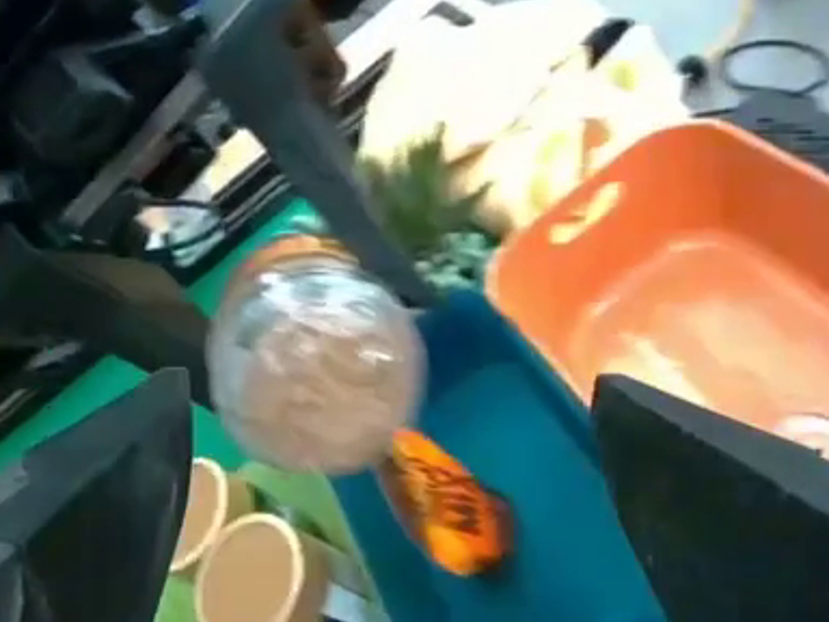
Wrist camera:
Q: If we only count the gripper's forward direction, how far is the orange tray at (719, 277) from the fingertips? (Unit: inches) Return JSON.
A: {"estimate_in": 10.6}
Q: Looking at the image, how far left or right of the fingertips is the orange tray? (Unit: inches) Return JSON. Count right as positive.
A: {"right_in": 8.0}
